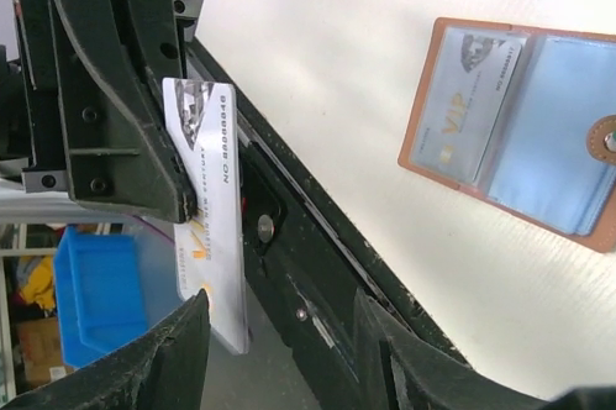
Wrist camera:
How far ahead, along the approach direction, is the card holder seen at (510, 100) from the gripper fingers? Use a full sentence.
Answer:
Along where the gripper points, the separation between its tips and the card holder seen at (510, 100) is 162 millimeters.
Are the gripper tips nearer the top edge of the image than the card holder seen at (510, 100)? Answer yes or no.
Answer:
No.
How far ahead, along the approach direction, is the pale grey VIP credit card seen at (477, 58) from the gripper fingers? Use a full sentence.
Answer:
Along where the gripper points, the separation between its tips and the pale grey VIP credit card seen at (477, 58) is 197 millimeters.
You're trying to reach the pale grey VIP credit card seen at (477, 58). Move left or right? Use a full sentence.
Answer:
To grasp the pale grey VIP credit card seen at (477, 58), the jaws have to slide right.
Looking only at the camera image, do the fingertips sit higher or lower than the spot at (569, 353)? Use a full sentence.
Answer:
The fingertips are higher in the camera image.
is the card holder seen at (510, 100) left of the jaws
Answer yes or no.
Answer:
no
